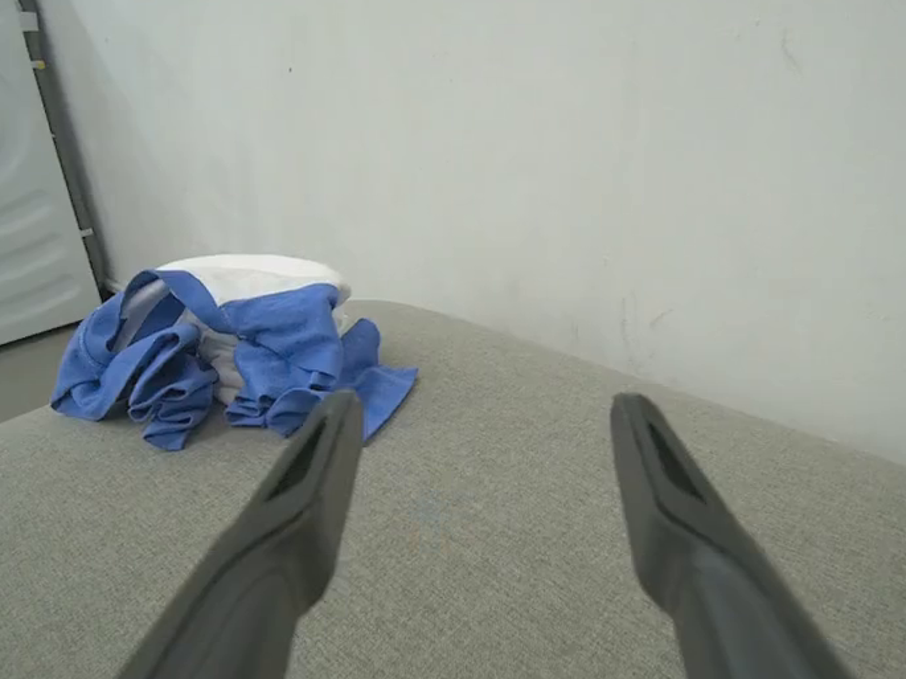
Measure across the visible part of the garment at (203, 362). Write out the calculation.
Real span: about 24.3 cm
Opposite edges: (67, 350), (413, 381)
Apparent span = sqrt((413 - 67)^2 + (381 - 350)^2) = 347 px
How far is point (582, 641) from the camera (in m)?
0.260
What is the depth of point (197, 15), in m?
0.963
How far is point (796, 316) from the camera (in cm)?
52.1
